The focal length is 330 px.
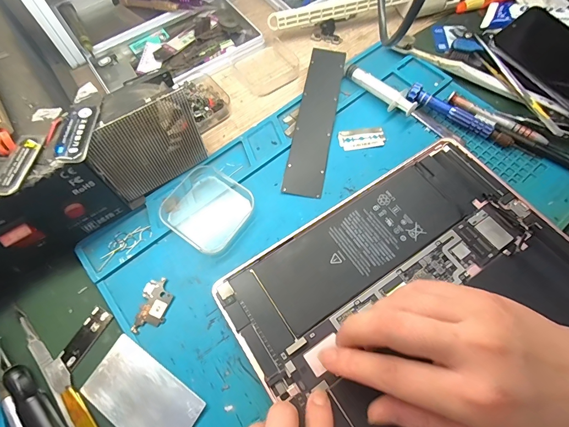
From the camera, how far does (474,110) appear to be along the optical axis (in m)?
0.311

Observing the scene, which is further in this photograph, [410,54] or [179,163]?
[410,54]

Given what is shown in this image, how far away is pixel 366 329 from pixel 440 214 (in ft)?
0.434

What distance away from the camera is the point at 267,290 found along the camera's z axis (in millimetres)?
250

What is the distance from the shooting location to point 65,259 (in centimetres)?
26.8

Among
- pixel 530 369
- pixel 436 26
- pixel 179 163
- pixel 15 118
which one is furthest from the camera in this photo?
pixel 436 26

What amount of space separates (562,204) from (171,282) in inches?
12.81

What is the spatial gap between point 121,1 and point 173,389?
432 mm

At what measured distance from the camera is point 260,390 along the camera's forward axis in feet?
0.735

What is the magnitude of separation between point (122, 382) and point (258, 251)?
0.431 feet

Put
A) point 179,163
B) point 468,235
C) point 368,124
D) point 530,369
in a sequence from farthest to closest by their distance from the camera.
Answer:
point 368,124 → point 179,163 → point 468,235 → point 530,369

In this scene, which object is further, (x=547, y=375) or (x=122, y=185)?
(x=122, y=185)

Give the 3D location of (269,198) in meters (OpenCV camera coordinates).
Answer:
(-0.013, -0.013, 0.286)

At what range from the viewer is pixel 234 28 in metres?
0.388

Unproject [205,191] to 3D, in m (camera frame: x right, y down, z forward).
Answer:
(-0.069, -0.020, 0.288)

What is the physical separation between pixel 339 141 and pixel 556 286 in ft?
0.667

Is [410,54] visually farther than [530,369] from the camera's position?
Yes

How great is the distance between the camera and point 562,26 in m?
0.332

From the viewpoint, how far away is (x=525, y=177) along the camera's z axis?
286 mm

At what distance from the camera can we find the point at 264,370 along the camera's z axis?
0.224 m

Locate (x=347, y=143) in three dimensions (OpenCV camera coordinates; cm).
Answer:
(5.9, -6.5, 30.9)

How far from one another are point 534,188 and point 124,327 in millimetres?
350

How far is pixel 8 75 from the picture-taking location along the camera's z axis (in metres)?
0.243
